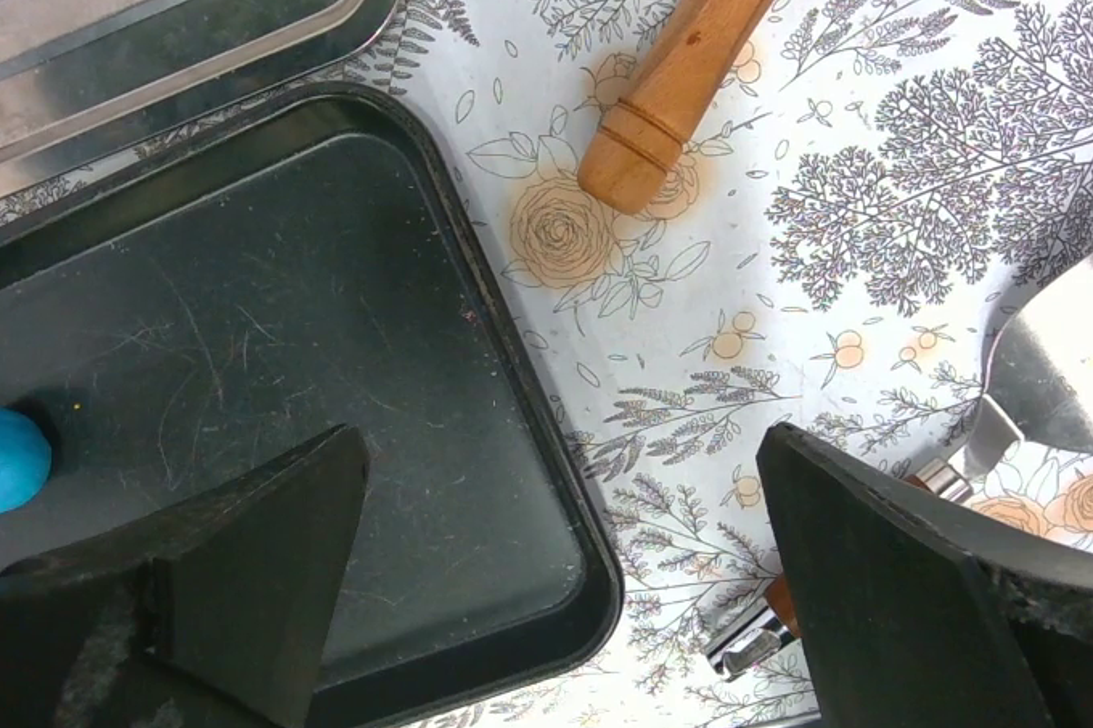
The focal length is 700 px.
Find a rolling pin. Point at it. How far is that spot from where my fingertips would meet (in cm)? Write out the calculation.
Where the fingertips would meet: pixel (562, 440), depth ≈ 14.9 cm
Rolling pin: pixel (651, 121), depth ≈ 22.6 cm
Forward = object depth − fingertip depth = 22.6 − 14.9 = 7.7 cm
Right of the fingertips ≈ 2.9 cm
Down from the fingertips ≈ -9.5 cm
Straight-line distance = √(forward² + right² + down²) = √(7.7² + 2.9² + (-9.5)²) = 12.6 cm
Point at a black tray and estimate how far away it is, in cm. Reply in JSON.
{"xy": [245, 299], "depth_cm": 27.3}
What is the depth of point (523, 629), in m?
0.298
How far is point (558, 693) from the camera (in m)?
0.311
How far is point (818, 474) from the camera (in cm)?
11.6
